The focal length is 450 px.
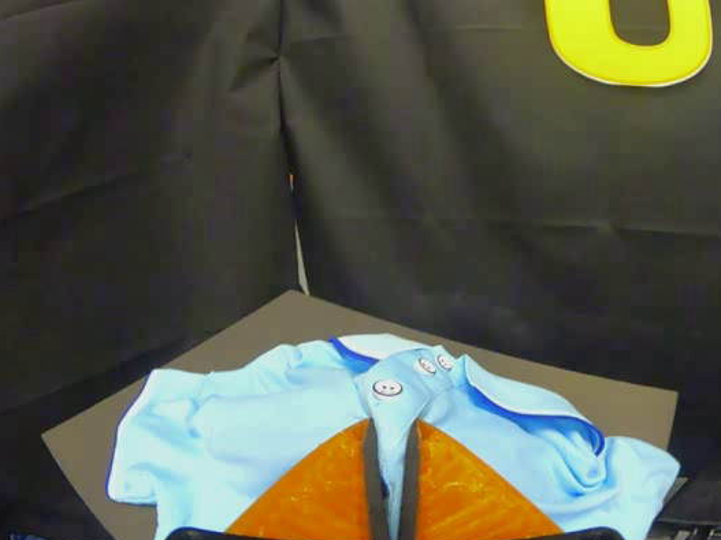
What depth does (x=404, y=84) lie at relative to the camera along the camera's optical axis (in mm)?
721

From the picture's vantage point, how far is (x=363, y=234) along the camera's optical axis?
86.6 centimetres

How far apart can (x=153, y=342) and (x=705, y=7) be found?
121.5 centimetres

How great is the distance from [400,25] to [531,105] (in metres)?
0.283

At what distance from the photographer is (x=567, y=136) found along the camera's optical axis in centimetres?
66.5

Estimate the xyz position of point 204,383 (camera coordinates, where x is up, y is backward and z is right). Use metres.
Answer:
(-0.096, -0.308, -0.116)

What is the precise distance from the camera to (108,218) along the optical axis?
703 millimetres

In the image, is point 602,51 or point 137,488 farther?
point 602,51

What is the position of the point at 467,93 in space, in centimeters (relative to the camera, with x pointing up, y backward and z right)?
(34.7, -69.7, 17.9)

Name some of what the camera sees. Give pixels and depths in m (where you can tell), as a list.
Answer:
- dark mat (89, 449): 0.275 m
- shirt (226, 435)

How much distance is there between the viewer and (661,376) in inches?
28.63

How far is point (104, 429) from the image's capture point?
296 mm

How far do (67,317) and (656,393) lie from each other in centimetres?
87.3

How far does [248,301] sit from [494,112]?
0.637m

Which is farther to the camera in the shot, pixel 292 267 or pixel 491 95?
pixel 292 267

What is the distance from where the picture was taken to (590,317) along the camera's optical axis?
0.777m

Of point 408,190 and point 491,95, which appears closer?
point 491,95

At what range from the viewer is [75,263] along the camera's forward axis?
0.688m
